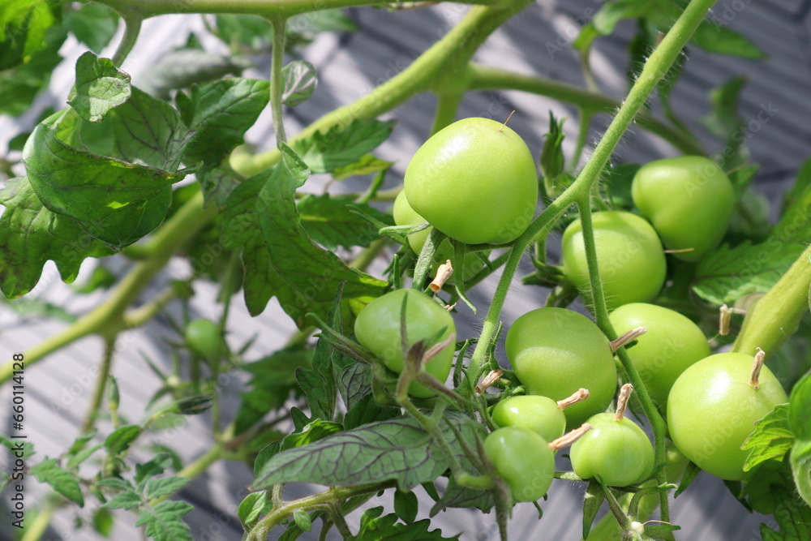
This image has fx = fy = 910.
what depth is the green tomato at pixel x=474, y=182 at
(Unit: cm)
34.9 cm

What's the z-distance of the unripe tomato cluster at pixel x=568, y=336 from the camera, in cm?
36.6 cm

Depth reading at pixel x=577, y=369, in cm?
36.1 cm

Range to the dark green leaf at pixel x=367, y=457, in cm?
31.5 cm

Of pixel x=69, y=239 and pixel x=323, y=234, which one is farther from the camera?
pixel x=323, y=234

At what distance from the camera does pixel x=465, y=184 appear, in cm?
34.9 cm

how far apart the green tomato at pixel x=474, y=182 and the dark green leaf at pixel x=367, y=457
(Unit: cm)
11.1 cm

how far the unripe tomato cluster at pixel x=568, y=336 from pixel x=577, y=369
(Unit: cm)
1.4 cm

